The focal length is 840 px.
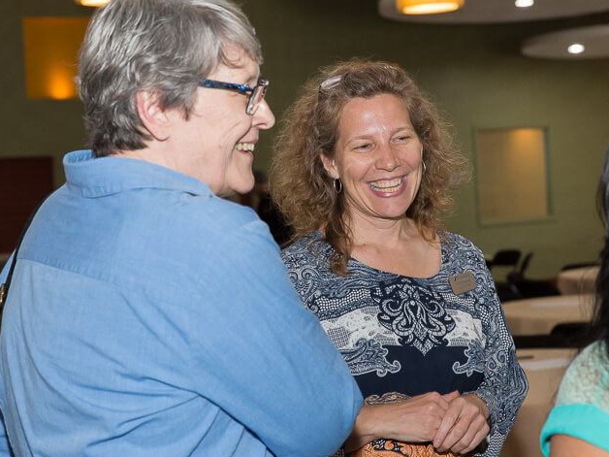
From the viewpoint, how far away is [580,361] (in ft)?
3.54

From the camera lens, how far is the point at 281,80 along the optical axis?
43.7ft

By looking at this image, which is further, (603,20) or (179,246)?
(603,20)

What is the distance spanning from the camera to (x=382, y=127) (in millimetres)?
2326

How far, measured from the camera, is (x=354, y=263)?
89.9 inches

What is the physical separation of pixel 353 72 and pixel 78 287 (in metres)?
1.34

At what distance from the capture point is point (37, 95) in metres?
12.5

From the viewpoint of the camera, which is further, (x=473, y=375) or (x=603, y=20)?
(x=603, y=20)

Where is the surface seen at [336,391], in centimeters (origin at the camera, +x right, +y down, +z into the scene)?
(5, 25, 130)

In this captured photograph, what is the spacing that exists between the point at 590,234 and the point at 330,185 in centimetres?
1433

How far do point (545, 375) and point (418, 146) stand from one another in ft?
6.25

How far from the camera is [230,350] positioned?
122 cm

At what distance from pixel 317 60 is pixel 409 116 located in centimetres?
1136

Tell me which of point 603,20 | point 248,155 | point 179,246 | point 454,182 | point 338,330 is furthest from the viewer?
point 603,20

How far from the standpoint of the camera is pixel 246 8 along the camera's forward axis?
42.6ft

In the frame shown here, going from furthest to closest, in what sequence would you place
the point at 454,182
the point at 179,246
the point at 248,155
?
the point at 454,182, the point at 248,155, the point at 179,246

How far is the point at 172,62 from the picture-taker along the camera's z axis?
51.7 inches

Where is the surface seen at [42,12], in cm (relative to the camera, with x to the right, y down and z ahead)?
(-377, -311, 1211)

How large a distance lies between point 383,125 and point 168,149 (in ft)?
3.52

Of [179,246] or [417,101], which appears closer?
[179,246]

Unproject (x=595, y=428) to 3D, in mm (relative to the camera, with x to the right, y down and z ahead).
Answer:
(349, 239, 1005)

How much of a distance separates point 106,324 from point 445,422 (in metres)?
1.03

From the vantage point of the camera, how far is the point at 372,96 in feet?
7.75
